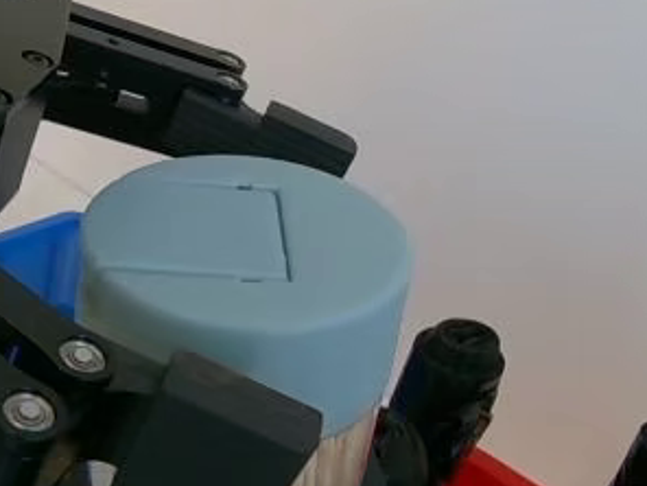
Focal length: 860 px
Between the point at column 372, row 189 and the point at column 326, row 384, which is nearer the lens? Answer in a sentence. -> The point at column 326, row 384 is nearer the lens.
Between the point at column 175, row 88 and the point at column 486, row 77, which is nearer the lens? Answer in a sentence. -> The point at column 175, row 88 is nearer the lens.
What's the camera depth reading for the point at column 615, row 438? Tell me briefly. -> Somewhere near 52.5cm.
